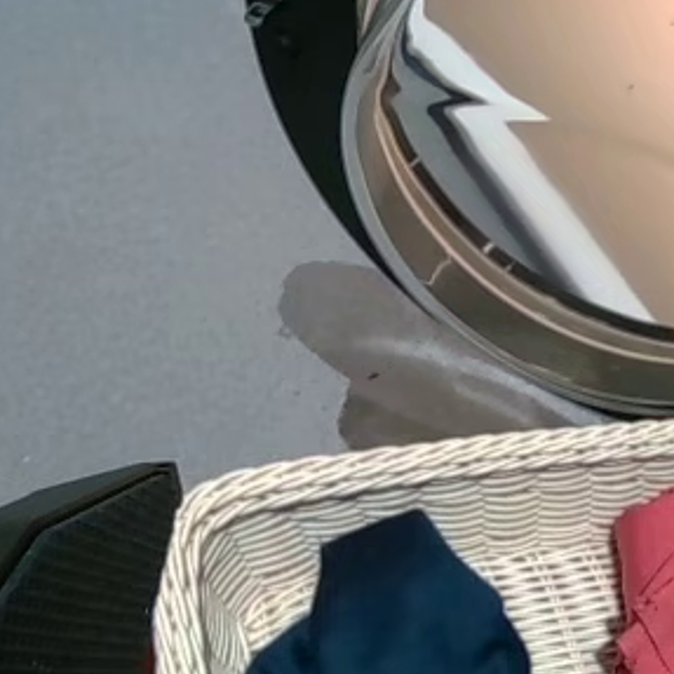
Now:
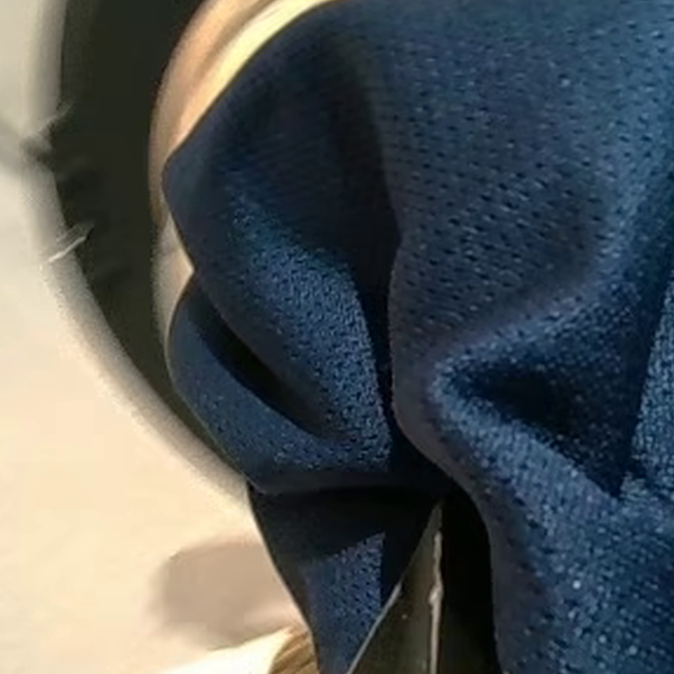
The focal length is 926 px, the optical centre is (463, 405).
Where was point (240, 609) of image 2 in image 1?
[345, 334]
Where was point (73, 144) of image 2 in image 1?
out of view
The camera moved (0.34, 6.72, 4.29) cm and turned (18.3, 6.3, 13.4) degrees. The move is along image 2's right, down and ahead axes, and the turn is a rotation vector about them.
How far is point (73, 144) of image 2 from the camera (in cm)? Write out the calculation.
In image 1: out of view, so can't triangulate
Depth ≈ 41.0 cm
